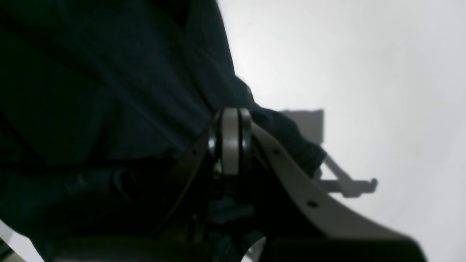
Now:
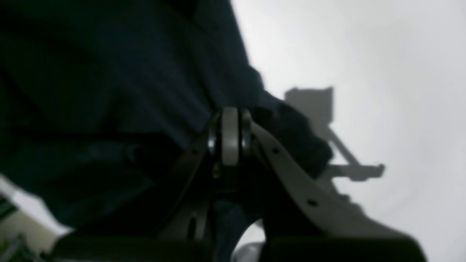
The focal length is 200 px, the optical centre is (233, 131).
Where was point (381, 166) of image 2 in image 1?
[374, 181]
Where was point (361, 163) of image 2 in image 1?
[353, 178]
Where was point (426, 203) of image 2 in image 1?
[419, 218]
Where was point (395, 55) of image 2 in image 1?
[376, 79]
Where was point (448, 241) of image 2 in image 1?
[445, 256]
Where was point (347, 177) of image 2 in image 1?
[339, 193]
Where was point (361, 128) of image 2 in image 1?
[351, 147]
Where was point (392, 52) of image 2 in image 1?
[373, 76]
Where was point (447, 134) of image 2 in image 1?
[431, 150]
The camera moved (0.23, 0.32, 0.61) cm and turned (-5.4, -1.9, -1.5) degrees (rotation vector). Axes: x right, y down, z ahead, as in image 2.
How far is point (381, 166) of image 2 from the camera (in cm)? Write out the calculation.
In image 1: (374, 181)
Lens distortion: small
Corrected for the turn = (374, 181) rotated by (5.4, 1.9, 1.5) degrees = (380, 166)
Parallax in x = 380 - 381 = -1 px, too small to triangulate
Depth ~ 19.6 cm
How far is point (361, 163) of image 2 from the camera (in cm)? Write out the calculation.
In image 1: (353, 178)
Lens distortion: small
Corrected for the turn = (353, 178) rotated by (5.4, 1.9, 1.5) degrees = (359, 162)
Parallax in x = 359 - 361 = -2 px, too small to triangulate
Depth ~ 19.8 cm
